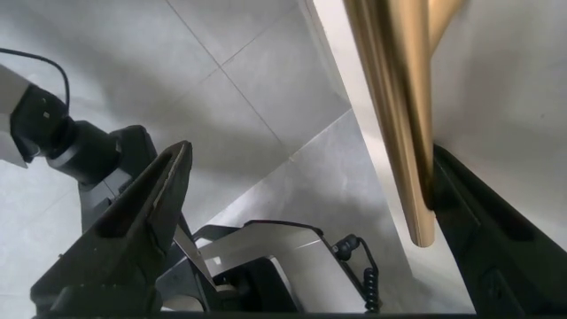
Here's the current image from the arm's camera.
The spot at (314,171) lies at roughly 84.3 centimeters from the camera.
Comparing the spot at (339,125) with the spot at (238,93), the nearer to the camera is the spot at (238,93).
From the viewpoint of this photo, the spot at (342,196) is 76.7 centimeters away.
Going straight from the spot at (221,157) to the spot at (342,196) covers 35.0 centimeters.
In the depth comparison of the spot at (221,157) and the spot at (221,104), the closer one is the spot at (221,104).
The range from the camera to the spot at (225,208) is 98.5 centimeters.
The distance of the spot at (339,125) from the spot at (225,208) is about 46.8 centimeters.
